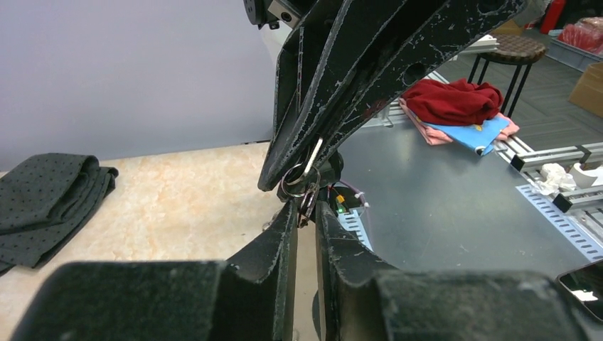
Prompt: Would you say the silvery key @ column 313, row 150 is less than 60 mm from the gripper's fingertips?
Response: Yes

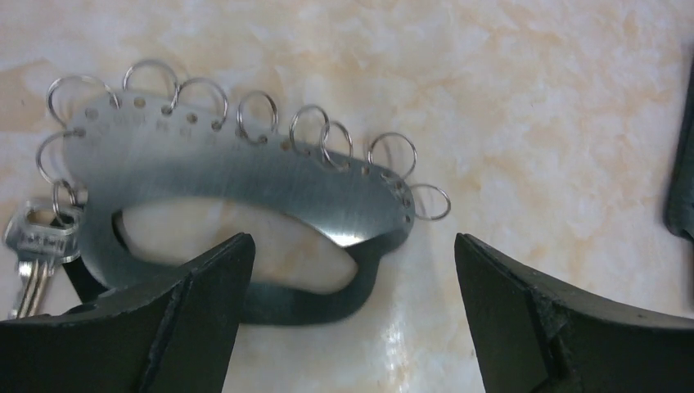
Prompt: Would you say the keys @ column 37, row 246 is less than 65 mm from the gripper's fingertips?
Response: No

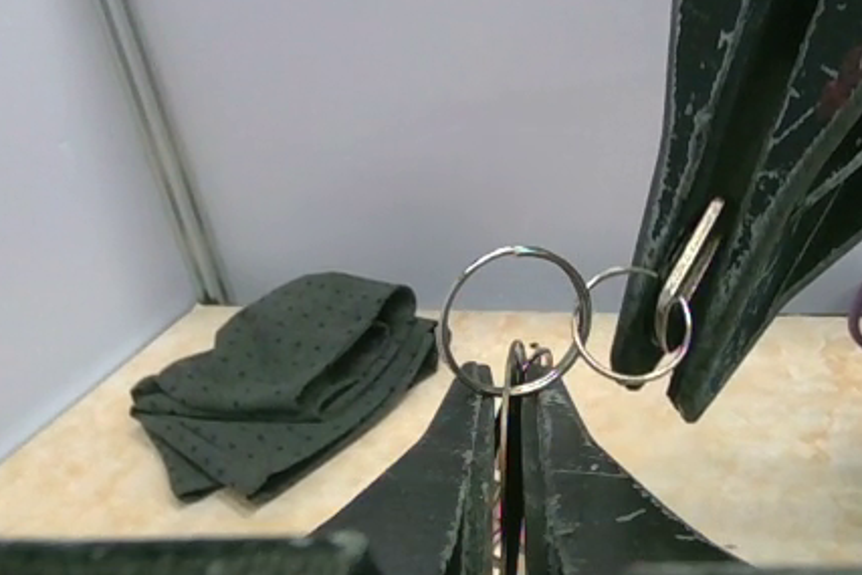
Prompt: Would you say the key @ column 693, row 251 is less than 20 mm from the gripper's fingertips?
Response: No

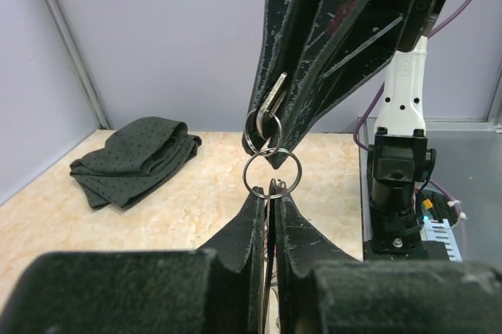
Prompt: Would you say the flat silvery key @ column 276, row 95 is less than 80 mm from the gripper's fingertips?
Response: Yes

